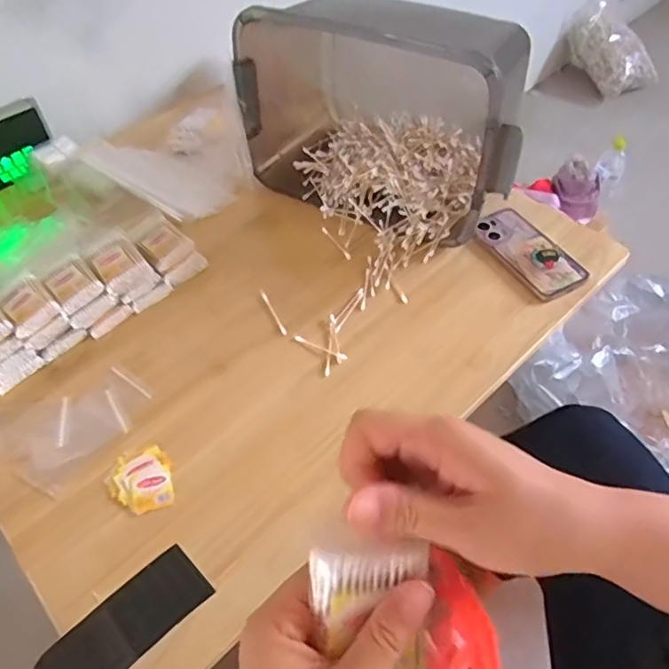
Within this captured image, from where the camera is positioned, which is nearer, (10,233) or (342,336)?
(342,336)

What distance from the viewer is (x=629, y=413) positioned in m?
1.070

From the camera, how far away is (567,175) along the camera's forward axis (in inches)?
54.32

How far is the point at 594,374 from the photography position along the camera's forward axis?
1023mm

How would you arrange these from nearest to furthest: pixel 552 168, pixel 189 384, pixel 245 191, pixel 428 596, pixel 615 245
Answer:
pixel 428 596
pixel 189 384
pixel 615 245
pixel 245 191
pixel 552 168

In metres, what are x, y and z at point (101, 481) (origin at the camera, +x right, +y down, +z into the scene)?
(-0.241, 0.152, 0.590)

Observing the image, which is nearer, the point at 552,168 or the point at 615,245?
the point at 615,245

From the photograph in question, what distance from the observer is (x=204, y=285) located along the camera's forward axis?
2.487 feet

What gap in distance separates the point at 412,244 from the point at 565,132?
140.2 cm

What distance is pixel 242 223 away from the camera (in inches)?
32.31

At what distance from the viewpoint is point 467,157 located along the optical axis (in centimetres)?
80.9

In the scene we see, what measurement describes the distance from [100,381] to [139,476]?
14.4cm

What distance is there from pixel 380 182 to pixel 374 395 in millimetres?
333

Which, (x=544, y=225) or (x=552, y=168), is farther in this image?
(x=552, y=168)

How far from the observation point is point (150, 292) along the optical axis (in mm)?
739

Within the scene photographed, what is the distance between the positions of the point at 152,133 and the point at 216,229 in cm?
40.7

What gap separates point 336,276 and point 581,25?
1988 millimetres

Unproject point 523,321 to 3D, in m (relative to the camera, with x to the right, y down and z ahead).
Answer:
(0.232, -0.016, 0.699)

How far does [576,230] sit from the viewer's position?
774 mm

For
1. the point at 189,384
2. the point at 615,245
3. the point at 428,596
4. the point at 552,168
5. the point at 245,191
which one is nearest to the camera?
the point at 428,596

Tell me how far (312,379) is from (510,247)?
330 mm

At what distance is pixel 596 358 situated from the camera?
3.406 feet

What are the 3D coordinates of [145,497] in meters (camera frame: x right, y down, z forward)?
(-0.193, 0.165, 0.579)
